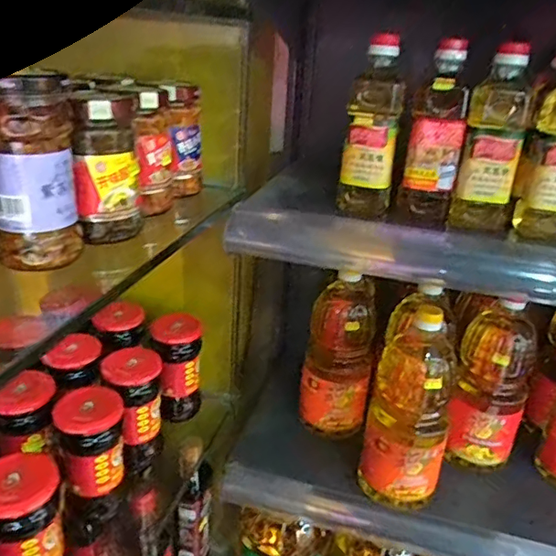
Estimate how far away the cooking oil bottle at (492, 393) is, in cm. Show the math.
Endpoints: (509, 297), (473, 465)
Physical span ~ 24.6 cm
Span in pixels = sqrt((509 - 473)**2 + (465 - 297)**2) = 172 px
Focal length ~ 530 px
Distance = focal length * physical span / span in pixels = 530 * 24.6 / 172 = 75.8 cm
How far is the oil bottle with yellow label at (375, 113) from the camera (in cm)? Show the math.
Endpoints: (386, 31), (359, 217)
Physical span ~ 22.0 cm
Span in pixels = sqrt((386 - 359)**2 + (217 - 31)**2) = 188 px
Distance = focal length * physical span / span in pixels = 530 * 22.0 / 188 = 62.0 cm
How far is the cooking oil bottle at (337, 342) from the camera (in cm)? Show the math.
Endpoints: (353, 270), (325, 434)
Physical span ~ 26.1 cm
Span in pixels = sqrt((353 - 325)**2 + (434 - 270)**2) = 166 px
Distance = focal length * physical span / span in pixels = 530 * 26.1 / 166 = 83.3 cm
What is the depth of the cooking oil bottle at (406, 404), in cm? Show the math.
Endpoints: (427, 303), (394, 504)
Physical span ~ 26.2 cm
Span in pixels = sqrt((427 - 394)**2 + (504 - 303)**2) = 204 px
Distance = focal length * physical span / span in pixels = 530 * 26.2 / 204 = 68.1 cm
